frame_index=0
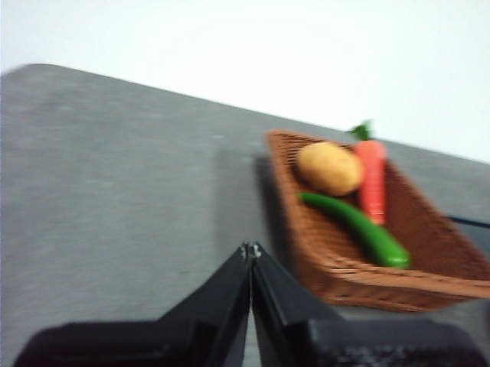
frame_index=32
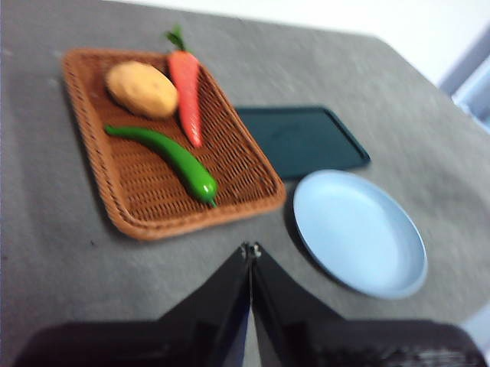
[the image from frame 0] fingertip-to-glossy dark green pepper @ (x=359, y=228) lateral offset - 11.8 cm right
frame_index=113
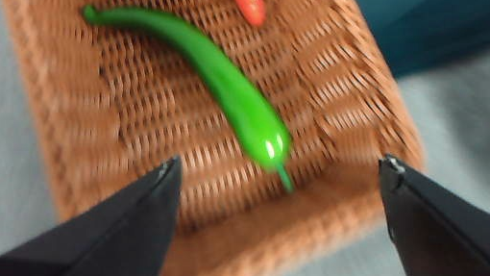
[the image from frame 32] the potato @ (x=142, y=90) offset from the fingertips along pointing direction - 32.8 cm
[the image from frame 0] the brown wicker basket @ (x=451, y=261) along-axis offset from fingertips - 18.4 cm
